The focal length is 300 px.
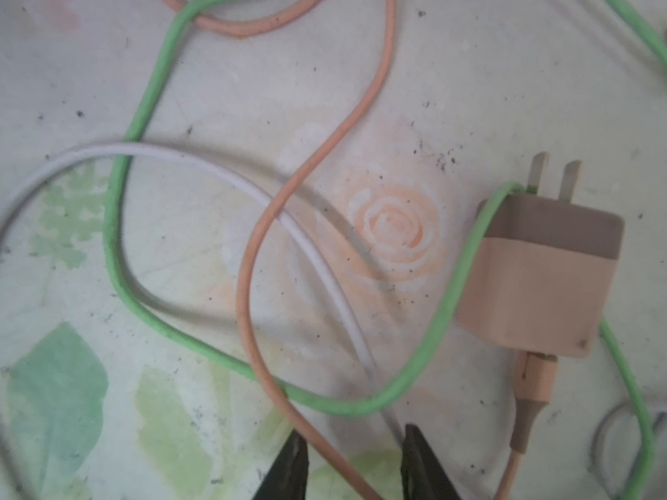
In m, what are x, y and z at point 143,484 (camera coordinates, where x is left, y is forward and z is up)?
(0.066, 0.105, -0.077)

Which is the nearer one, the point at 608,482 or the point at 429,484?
the point at 429,484

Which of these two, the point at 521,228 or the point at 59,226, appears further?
the point at 59,226

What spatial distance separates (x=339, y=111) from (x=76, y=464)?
14.8cm

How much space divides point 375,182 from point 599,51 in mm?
111

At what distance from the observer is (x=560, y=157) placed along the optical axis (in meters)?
0.121

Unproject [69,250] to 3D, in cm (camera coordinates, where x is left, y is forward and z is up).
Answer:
(8.9, 10.9, 0.0)

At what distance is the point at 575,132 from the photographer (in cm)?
12.2

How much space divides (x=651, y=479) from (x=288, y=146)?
201 mm

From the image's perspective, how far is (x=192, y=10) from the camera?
0.373 feet

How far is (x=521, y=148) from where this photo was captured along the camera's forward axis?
12.1 cm

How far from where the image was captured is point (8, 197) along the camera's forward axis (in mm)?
109

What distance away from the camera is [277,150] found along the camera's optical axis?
115 mm

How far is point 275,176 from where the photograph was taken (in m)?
0.114

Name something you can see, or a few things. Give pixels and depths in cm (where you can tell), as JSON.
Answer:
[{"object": "green cable", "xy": [448, 309]}, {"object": "pink two-pronged plug", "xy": [538, 273], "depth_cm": 8.8}]

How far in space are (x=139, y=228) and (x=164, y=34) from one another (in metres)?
0.065

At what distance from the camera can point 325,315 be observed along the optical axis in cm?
11.2

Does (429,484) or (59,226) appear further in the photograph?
(59,226)
